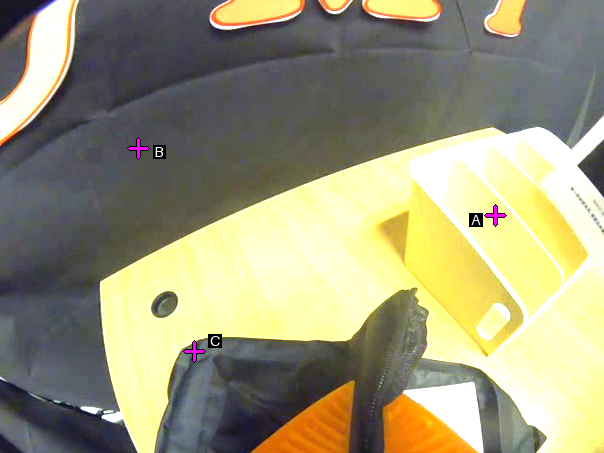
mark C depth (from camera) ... 0.34 metres
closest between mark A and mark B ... mark A
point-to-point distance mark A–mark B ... 0.50 metres
